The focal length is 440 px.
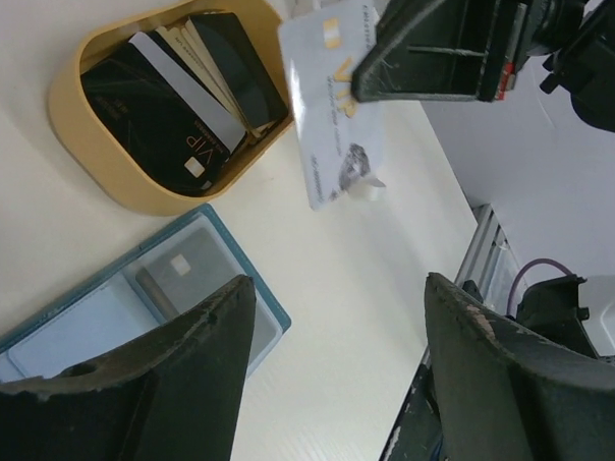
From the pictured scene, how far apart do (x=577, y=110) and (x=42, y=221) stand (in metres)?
0.324

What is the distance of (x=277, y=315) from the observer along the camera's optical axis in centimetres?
30.7

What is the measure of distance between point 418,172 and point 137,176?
0.400 m

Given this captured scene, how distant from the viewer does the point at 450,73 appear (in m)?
0.233

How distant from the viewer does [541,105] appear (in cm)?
61.0

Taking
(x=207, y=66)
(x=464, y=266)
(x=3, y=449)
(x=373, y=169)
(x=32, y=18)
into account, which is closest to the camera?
(x=3, y=449)

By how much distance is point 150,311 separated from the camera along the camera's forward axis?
9.49 inches

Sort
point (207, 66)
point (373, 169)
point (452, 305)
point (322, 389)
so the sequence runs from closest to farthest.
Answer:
point (452, 305)
point (373, 169)
point (207, 66)
point (322, 389)

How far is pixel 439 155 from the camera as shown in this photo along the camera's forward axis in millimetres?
614

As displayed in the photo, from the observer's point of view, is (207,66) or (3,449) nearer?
(3,449)

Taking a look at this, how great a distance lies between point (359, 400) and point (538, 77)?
1.679 feet

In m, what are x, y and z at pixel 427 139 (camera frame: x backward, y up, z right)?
(-0.595, 0.125, 0.166)

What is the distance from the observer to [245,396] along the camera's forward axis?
28.1cm

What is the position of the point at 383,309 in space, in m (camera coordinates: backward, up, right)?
(-0.414, -0.075, 0.073)

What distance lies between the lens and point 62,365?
0.205 m

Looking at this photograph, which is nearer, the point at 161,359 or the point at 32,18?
the point at 161,359

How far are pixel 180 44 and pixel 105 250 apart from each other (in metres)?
0.141

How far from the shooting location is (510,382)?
68mm

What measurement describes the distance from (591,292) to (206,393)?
416 mm

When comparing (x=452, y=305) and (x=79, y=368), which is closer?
(x=79, y=368)

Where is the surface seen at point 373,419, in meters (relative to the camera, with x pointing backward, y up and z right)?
(-0.363, -0.158, 0.055)

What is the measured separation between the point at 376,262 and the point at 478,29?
248mm

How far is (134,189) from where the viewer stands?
0.233 m
